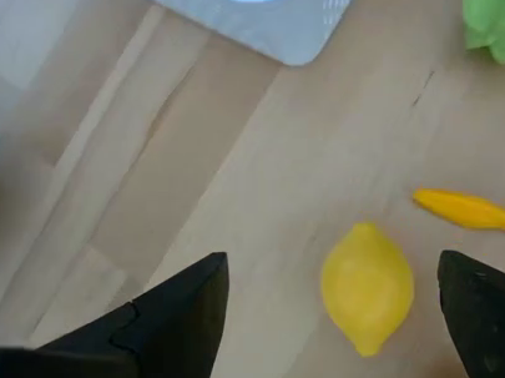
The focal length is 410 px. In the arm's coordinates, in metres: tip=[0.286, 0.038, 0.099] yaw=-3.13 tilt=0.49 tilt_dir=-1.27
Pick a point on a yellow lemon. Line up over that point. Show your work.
Yellow lemon: pixel (365, 285)
Spot straight below the gripper: (334, 263)
Offset right in the image ≈ 0.014 m
Offset up in the image ≈ -0.009 m
Image right, in the arm's axes = (cos(yaw), sin(yaw)) = (cos(-3.13), sin(-3.13)) = (-1.000, -0.012)
Image up, in the arm's axes = (-sin(yaw), cos(yaw)) = (0.012, -1.000)
Move = offset right * image right + offset up * image up = 0.014 * (-1.000, -0.012) + (-0.009) * (0.012, -1.000) = (-0.014, 0.009) m
Target = tip + move = (0.286, 0.038) + (-0.014, 0.009) = (0.272, 0.047) m
Length of the move = sqrt((-0.014)^2 + 0.009^2) = 0.017 m
Lined up before moving (within 0.02 m)? 0.017 < 0.02, so yes
